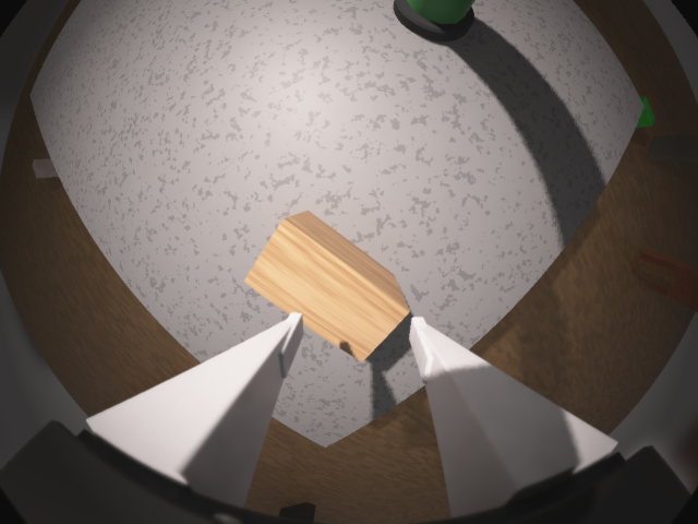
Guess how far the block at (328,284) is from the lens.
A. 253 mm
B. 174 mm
B
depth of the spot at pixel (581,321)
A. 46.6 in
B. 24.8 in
A
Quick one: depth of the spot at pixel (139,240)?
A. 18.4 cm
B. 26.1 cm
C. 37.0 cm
B
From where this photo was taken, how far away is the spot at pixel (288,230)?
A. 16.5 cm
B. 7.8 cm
A
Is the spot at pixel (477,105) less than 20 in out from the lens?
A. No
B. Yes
B
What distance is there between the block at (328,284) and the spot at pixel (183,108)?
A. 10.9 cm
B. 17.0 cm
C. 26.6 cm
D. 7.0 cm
C
